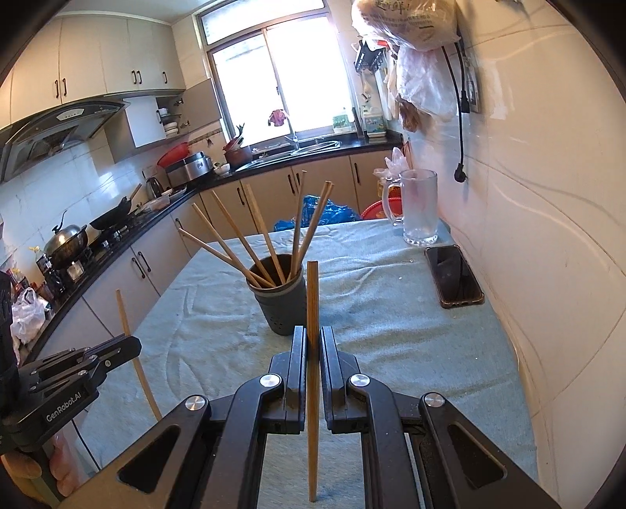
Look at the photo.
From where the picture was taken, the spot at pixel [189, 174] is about 146.4 cm away.
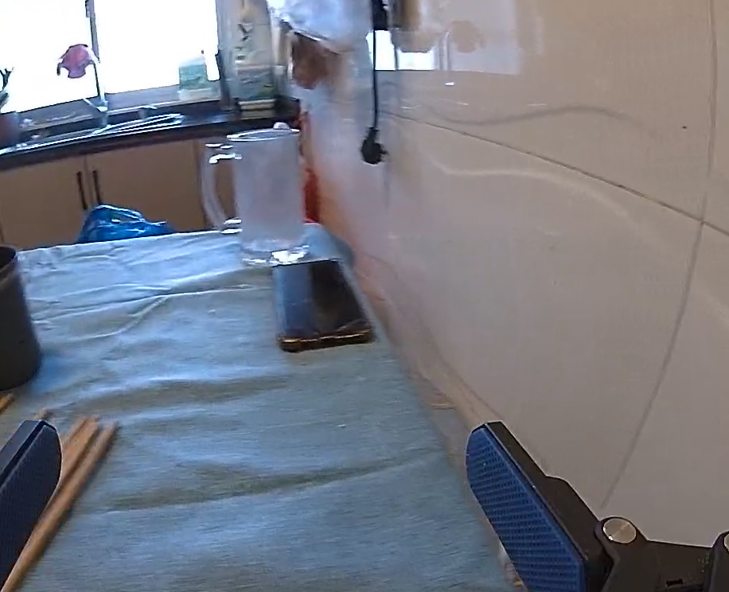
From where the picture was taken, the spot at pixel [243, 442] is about 29.1 cm away.
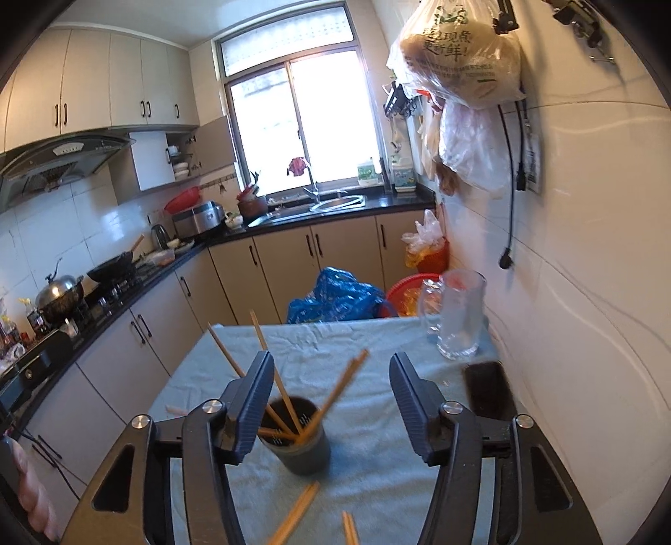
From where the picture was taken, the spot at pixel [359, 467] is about 29.0 cm away.
